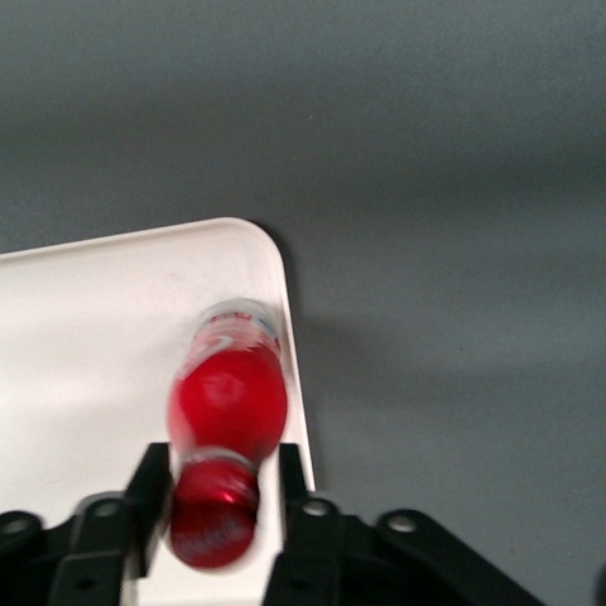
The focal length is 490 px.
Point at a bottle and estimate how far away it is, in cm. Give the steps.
Location: (230, 385)
Edge pixels: (168, 434), (282, 434)
Span in the image = 282 - 168 = 114 px
True span: about 4.0 cm
Depth = focal length * true span / span in the image = 490 * 4.0 / 114 = 17.2 cm
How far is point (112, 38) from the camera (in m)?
0.30
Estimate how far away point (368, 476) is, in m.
0.32
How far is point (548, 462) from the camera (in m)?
0.31
